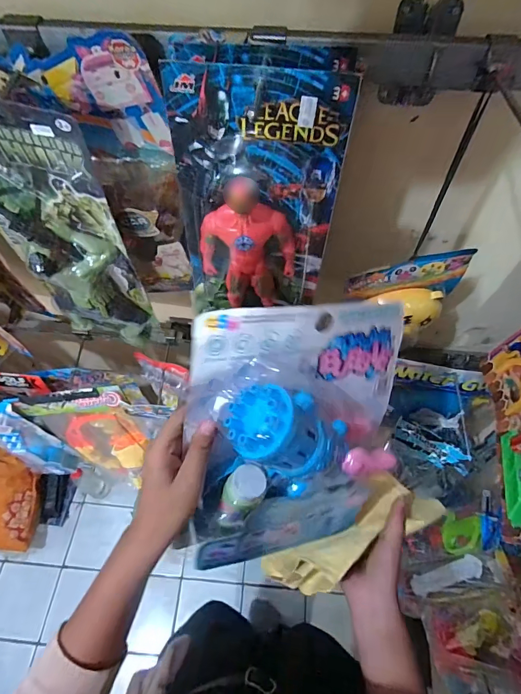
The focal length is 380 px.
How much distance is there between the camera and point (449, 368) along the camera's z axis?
2.434 ft

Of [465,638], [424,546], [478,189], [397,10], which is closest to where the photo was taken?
[397,10]

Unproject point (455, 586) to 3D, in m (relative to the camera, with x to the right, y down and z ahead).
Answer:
(0.349, 0.428, 0.682)

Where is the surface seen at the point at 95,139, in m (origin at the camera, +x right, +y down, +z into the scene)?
(-0.171, -0.215, 0.395)

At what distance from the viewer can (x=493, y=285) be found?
62.0 cm

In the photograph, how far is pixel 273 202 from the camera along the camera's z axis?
362 mm

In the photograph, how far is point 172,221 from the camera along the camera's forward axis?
1.448ft

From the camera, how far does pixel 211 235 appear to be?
375 mm

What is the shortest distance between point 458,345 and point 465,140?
0.481 meters

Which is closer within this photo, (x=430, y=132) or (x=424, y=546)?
(x=430, y=132)

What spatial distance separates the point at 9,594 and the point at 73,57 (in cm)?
151.7

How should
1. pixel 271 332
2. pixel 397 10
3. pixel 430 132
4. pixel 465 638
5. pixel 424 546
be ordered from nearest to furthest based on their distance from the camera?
pixel 271 332
pixel 397 10
pixel 430 132
pixel 465 638
pixel 424 546

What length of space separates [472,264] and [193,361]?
0.506m

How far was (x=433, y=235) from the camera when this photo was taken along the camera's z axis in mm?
550

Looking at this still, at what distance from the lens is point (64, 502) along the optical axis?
132.2cm

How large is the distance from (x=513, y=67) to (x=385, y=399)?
320 mm

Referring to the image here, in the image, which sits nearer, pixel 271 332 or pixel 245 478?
pixel 271 332

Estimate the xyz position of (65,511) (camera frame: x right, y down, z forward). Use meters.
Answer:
(-0.675, 0.568, 1.321)

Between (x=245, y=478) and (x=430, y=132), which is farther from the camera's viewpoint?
(x=430, y=132)

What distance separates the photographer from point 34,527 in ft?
4.061

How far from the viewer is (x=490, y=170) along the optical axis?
47.2 cm

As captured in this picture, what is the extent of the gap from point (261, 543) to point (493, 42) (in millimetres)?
507

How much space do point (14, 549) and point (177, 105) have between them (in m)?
1.441
